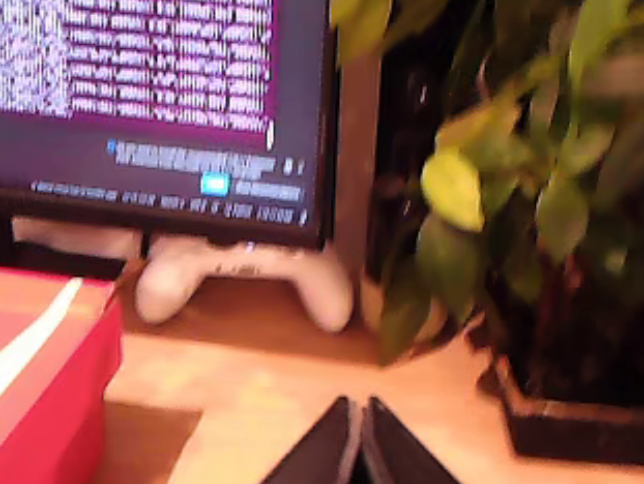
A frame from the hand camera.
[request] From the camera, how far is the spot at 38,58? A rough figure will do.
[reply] I'd say 55 centimeters.
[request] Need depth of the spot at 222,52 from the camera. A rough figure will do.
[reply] Roughly 52 centimeters.
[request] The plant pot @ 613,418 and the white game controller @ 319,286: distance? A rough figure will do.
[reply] roughly 23 centimeters
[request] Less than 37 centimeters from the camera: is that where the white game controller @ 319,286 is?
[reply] No
